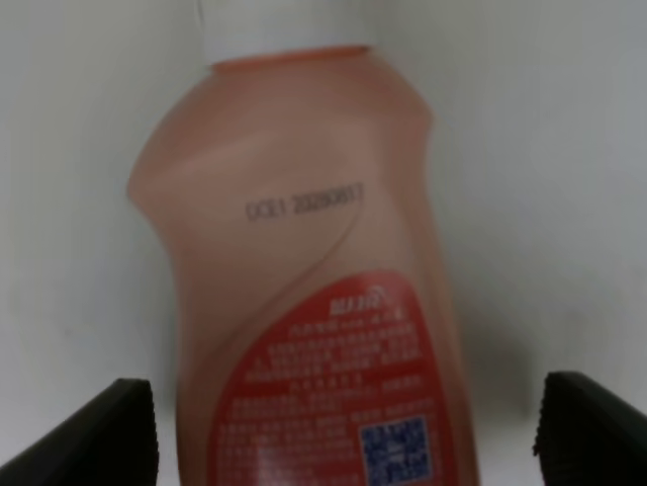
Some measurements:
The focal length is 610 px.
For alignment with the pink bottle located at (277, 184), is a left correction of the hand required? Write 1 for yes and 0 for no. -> 1
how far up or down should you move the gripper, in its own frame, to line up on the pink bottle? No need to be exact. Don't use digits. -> Up five centimetres.
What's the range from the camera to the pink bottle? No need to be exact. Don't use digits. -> Nine centimetres.
